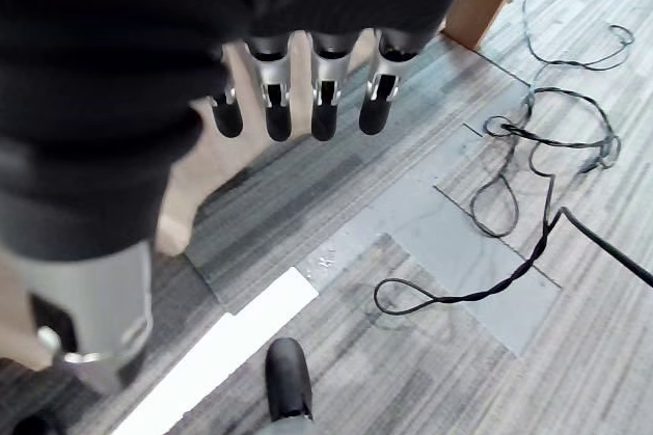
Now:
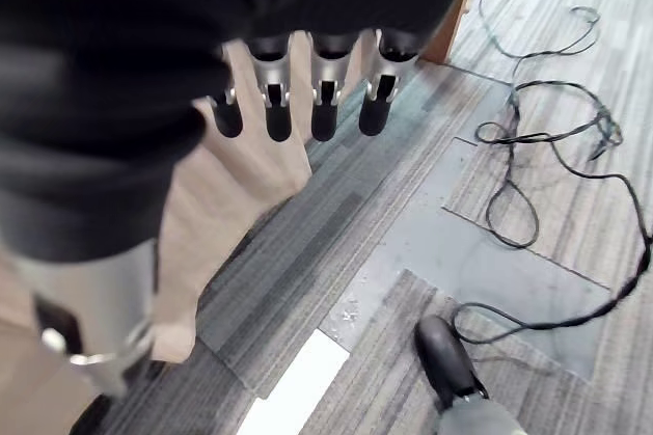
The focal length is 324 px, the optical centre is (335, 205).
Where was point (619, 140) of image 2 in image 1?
on the gripper
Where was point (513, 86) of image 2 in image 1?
on the gripper
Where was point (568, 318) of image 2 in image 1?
on the gripper
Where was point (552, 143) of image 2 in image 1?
on the gripper
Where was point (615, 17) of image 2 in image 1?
on the gripper
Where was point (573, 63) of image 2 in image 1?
on the gripper
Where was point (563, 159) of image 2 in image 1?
on the gripper
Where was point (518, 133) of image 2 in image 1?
on the gripper
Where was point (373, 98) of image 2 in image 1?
on the gripper
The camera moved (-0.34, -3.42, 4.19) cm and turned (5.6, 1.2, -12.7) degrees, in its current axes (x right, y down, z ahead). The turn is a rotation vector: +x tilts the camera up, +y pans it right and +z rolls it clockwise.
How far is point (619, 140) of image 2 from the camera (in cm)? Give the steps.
In image 1: it moves with the camera, so can't triangulate
Estimated depth ≈ 5.1 cm
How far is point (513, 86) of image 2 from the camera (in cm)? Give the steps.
In image 1: it moves with the camera, so can't triangulate
Estimated depth ≈ 5.3 cm
